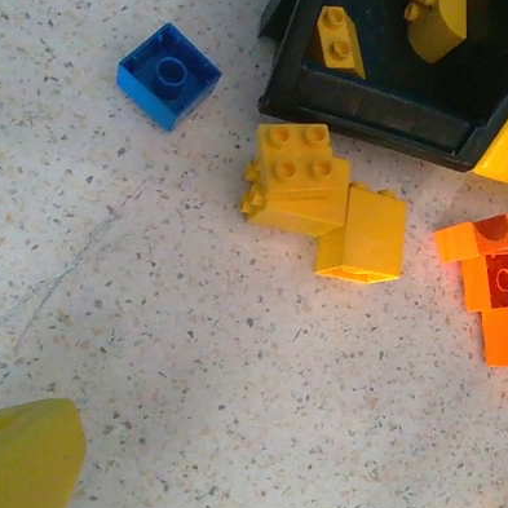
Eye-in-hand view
In the photo, does the lone blue brick at (167, 74) appear to the left of the hand?
A) No
B) Yes
Answer: B) Yes
fingertips to the lone blue brick at (167, 74), forward component along the gripper's pointing direction only?
A) 12.4 inches
B) 6.5 inches
C) 23.7 inches
Answer: B) 6.5 inches
How far above or below the gripper's pointing line does the lone blue brick at (167, 74) sit in the in-hand camera?
A) down 1.5 inches
B) up 1.5 inches
Answer: B) up 1.5 inches
